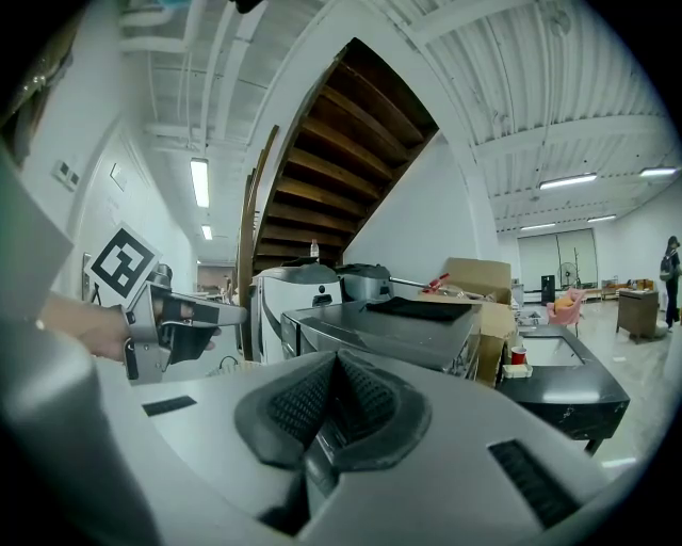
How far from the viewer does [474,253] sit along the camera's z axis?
3.946ft

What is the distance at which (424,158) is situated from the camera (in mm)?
1427

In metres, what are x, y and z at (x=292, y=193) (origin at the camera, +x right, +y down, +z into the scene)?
(-0.413, -0.696, 1.350)

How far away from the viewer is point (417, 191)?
60.33 inches

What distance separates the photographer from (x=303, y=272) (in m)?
0.981

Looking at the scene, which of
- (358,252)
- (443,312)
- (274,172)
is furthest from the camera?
(358,252)

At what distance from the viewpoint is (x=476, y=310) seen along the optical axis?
43.4 cm

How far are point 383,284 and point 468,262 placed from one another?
808 mm

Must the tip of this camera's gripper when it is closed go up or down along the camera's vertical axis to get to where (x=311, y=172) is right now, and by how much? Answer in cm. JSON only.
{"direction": "up", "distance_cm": 92.3}

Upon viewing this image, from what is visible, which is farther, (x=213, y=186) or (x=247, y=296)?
(x=213, y=186)

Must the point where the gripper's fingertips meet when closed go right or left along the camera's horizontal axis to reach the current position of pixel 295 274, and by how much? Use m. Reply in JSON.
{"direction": "left", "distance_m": 0.250}

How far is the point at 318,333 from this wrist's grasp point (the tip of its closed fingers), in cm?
28.7

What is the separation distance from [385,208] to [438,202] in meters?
0.622

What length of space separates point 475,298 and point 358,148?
155.7cm

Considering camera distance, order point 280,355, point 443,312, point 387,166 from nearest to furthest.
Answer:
point 443,312 → point 280,355 → point 387,166

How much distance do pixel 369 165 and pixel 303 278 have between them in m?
1.298

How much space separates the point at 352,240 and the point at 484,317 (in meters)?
1.882

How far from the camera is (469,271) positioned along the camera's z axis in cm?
116.0

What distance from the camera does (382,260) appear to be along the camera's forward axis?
74.92 inches

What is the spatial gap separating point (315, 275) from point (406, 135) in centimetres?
165.5

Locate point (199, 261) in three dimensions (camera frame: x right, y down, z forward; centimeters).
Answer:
(-361.8, -22.7, 345.3)

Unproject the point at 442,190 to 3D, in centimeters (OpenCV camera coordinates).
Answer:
(104.7, -80.3, 135.2)

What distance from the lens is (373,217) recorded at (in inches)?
77.05

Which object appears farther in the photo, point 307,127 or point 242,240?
point 242,240

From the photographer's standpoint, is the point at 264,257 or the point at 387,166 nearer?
the point at 387,166

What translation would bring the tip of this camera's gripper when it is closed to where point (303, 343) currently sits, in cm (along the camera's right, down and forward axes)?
(-9.3, 15.6, 32.4)

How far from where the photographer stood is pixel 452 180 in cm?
127.5
